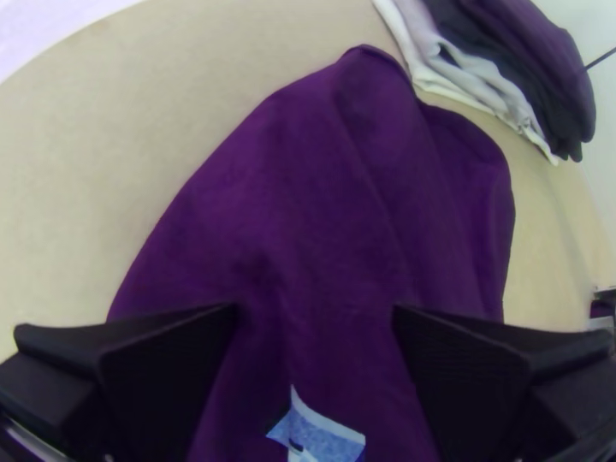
How much depth separates the point at column 169, row 14 from the point at column 423, row 56?
(a) 9 centimeters
(b) 4 centimeters
(c) 6 centimeters
(b)
I need to know: is the point at column 193, row 100 over 28 centimeters from the camera?
(a) Yes
(b) No
(b)
Is the point at column 97, row 293 more in the foreground than the point at column 187, row 105?
(a) Yes
(b) No
(a)
Depth of the point at column 506, row 292 minus depth of the point at column 255, row 406?
(a) 3 centimeters
(b) 2 centimeters
(c) 6 centimeters
(d) 10 centimeters
(d)
distance the point at column 423, row 56 and the point at column 187, row 105
(a) 86 centimeters
(b) 20 centimeters
(c) 42 centimeters
(d) 10 centimeters
(b)
Kindly provide the distance between the point at column 97, row 293 and the point at column 255, row 406.
(a) 16 centimeters
(b) 10 centimeters
(b)
Can you estimate how far the point at column 169, row 14 is from the point at column 193, row 100?
(a) 75 centimeters
(b) 20 centimeters
(c) 39 centimeters
(d) 11 centimeters
(d)
